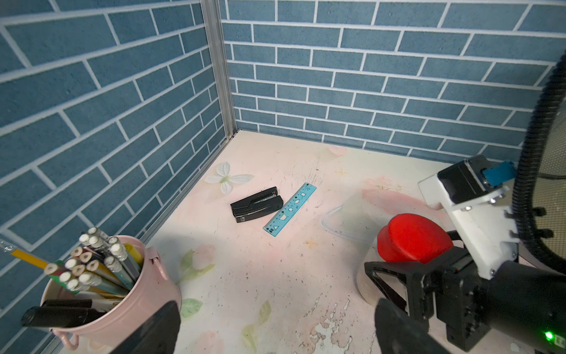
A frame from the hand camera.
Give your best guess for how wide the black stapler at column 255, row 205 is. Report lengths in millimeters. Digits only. 45
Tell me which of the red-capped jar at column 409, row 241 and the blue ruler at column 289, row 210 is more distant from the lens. blue ruler
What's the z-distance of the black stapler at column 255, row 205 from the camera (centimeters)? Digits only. 39.1
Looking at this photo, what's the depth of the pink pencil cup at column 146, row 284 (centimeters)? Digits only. 22.0
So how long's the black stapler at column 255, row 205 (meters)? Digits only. 0.099
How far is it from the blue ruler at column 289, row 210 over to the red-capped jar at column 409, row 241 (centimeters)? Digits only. 23.2
